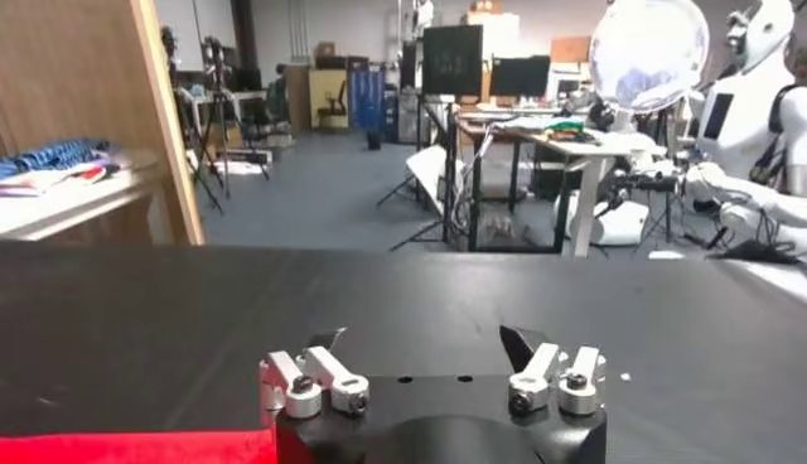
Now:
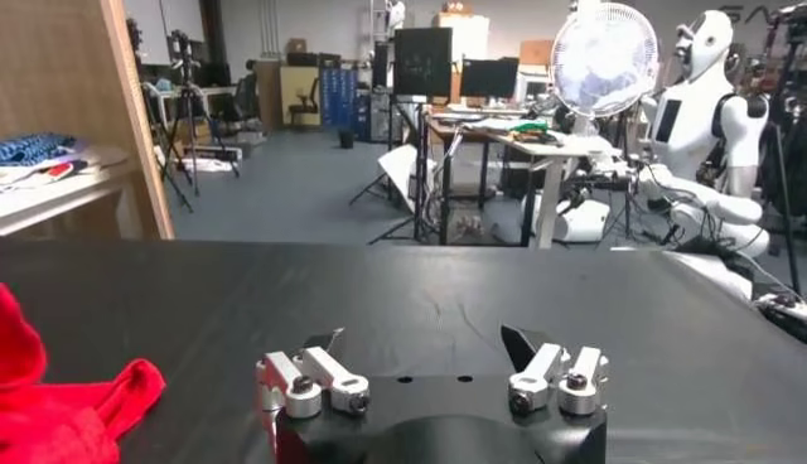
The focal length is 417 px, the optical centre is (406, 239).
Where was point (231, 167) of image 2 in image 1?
[261, 169]
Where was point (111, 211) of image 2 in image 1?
[143, 214]
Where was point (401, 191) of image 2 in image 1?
[429, 192]
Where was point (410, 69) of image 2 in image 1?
[439, 69]
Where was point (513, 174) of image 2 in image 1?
[545, 175]
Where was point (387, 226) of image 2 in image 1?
[416, 228]
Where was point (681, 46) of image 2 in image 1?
[733, 35]
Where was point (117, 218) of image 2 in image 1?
[148, 221]
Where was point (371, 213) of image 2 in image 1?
[399, 215]
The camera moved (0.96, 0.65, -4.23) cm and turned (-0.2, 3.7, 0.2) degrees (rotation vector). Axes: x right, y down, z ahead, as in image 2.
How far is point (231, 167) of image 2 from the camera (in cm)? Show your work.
Same point in image 1: (261, 169)
Lens distortion: small
Corrected for the turn = (261, 169) rotated by (0.2, -3.7, -0.2) degrees = (230, 166)
Parallax in x = 230 - 231 = -1 px, too small to triangulate
Estimated depth: about 439.9 cm
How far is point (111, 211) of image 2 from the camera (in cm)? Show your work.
Same point in image 1: (143, 214)
Lens distortion: small
Corrected for the turn = (143, 214) rotated by (0.2, -3.7, -0.2) degrees = (104, 212)
Parallax in x = 104 - 111 = -7 px, too small to triangulate
Estimated depth: about 114.9 cm
